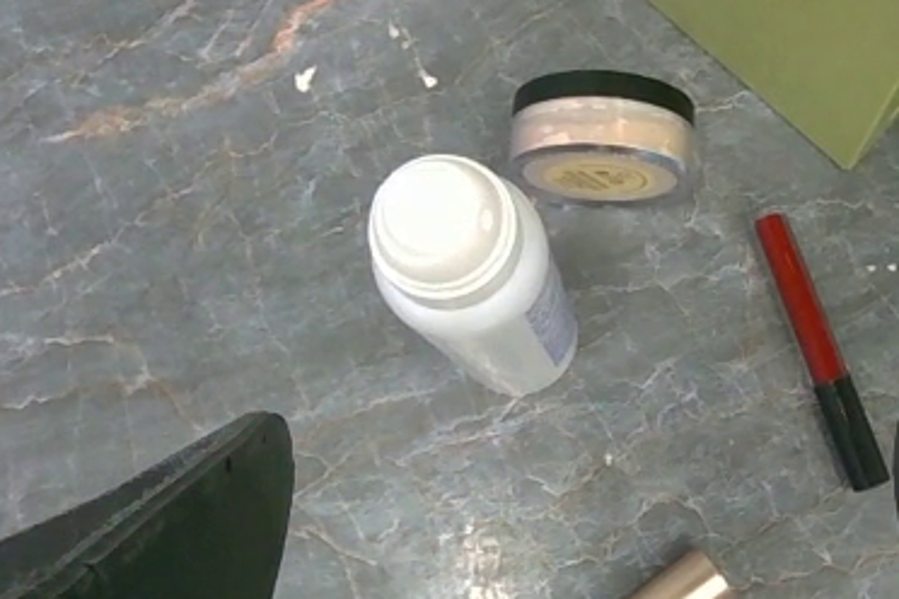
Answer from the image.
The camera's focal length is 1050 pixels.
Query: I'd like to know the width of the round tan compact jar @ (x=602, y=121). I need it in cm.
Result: 5.9
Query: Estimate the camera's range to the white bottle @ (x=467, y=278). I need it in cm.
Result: 23.4
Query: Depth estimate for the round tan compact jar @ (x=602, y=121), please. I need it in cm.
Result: 32.5
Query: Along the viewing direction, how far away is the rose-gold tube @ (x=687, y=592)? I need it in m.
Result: 0.338
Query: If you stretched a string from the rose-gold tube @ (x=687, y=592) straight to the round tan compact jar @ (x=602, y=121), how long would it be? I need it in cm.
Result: 15.3
